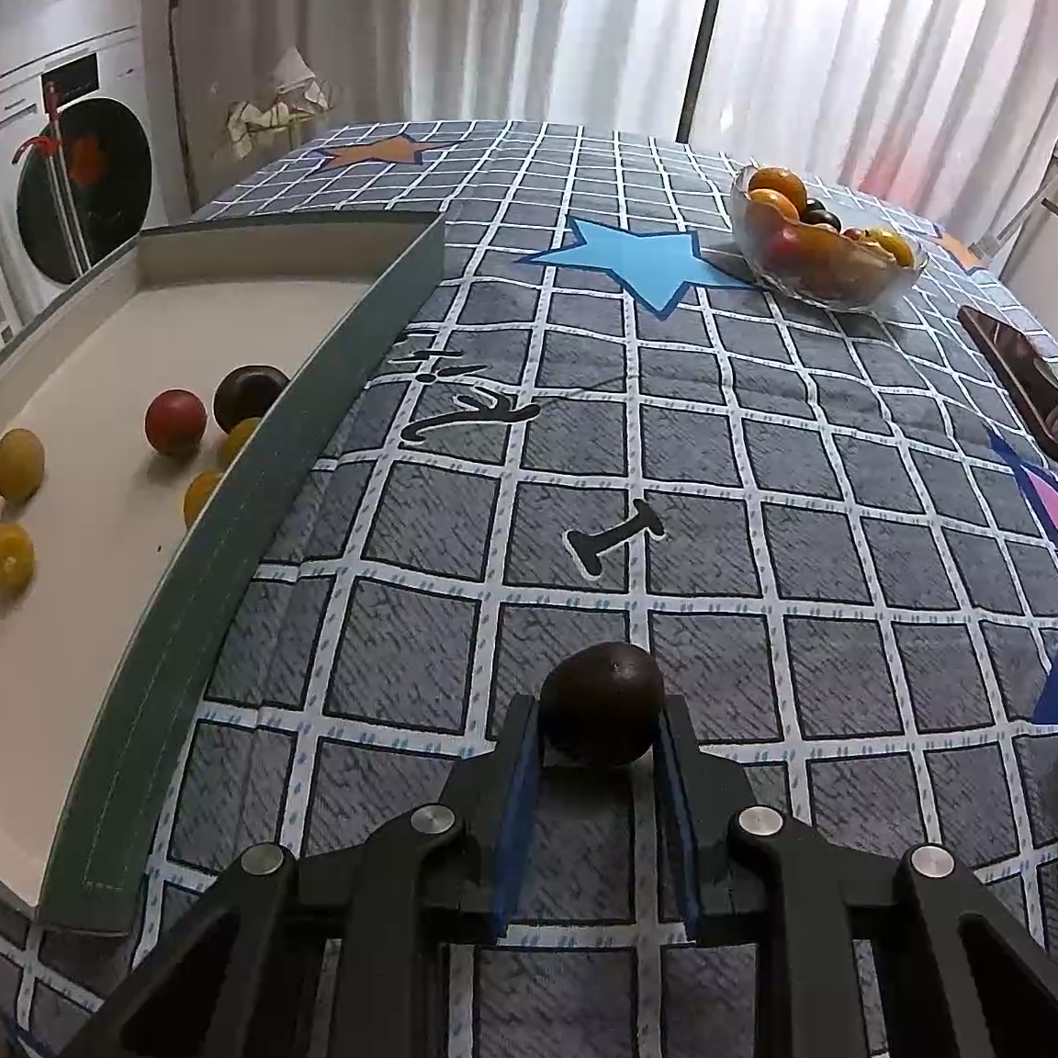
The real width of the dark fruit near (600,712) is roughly 2.4 cm.
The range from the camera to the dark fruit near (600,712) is 10.7 cm.
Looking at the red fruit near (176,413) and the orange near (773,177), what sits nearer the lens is the red fruit.
